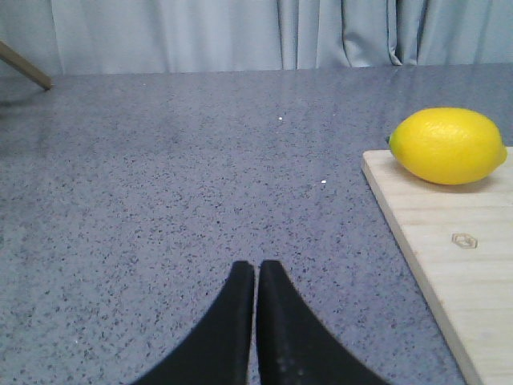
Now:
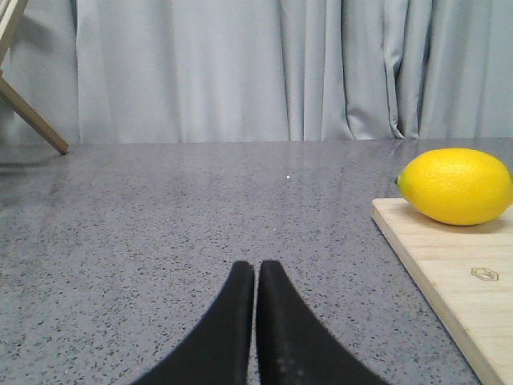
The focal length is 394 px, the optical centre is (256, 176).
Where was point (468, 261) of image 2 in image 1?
[450, 225]
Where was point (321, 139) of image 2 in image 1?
[315, 66]
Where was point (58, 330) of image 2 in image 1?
[65, 299]
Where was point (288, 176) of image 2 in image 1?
[280, 118]
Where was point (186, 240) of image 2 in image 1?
[180, 197]
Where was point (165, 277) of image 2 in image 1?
[162, 241]
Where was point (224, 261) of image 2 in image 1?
[218, 222]
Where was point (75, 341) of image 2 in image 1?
[82, 310]
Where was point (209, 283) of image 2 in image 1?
[204, 247]
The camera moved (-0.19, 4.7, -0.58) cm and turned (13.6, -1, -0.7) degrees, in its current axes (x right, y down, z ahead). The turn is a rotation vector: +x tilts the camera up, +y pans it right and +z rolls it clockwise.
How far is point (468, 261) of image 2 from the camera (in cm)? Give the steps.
Same point in image 1: (450, 225)
Lens distortion: small
Corrected for the turn = (450, 225) rotated by (-13.6, 1, 0.7) degrees = (470, 328)
Shift in y = 328 - 261 = 67 px
Pixels from centre = 328 - 176 = 152 px
Depth = (focal length * move down - pixels from centre * move ahead) / shift = (394 * 4.7 - 152 * (-0.58)) / 67 = (1851.8 - (-88.16)) / 67 = 1939.96 / 67 = 29.0 cm
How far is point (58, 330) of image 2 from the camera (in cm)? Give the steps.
Same point in image 1: (65, 299)
Lens distortion: small
Corrected for the turn = (65, 299) rotated by (-13.6, 1, 0.7) degrees = (51, 408)
Shift in y = 408 - 330 = 78 px
Pixels from centre = 408 - 176 = 232 px
Depth = (focal length * move down - pixels from centre * move ahead) / shift = (394 * 4.7 - 232 * (-0.58)) / 78 = (1851.8 - (-134.56)) / 78 = 1986.36 / 78 = 25.5 cm
